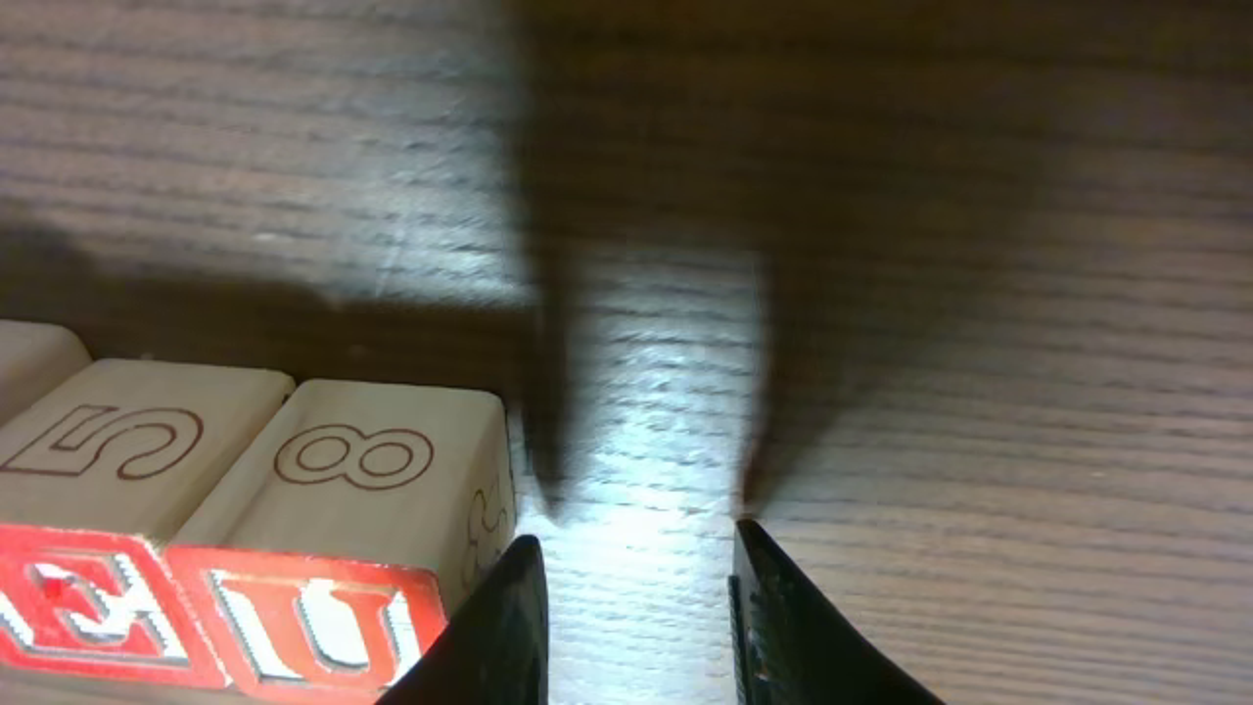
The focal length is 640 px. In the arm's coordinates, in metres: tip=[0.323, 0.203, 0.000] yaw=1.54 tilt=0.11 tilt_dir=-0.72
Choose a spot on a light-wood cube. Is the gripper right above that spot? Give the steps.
Light-wood cube: pixel (46, 355)
Spot straight below the gripper: (623, 533)
Error right in the picture ≈ -0.078 m
Error up in the picture ≈ 0.034 m
Picture right, in the arm's axes = (cos(yaw), sin(yaw)) = (cos(1.54), sin(1.54)) = (0.031, 1.000)
Picture up, in the arm's axes = (-sin(yaw), cos(yaw)) = (-1.000, 0.031)
Move = error right × picture right + error up × picture up = -0.078 × (0.031, 1.000) + 0.034 × (-1.000, 0.031) = (-0.036, -0.077) m
Goal = tip + move = (0.323, 0.203) + (-0.036, -0.077) = (0.287, 0.126) m
Length of the move = √((-0.036)² + (-0.077)²) = 0.085 m
Lined up (within 0.02 m)? 0.085 ≥ 0.02, so no
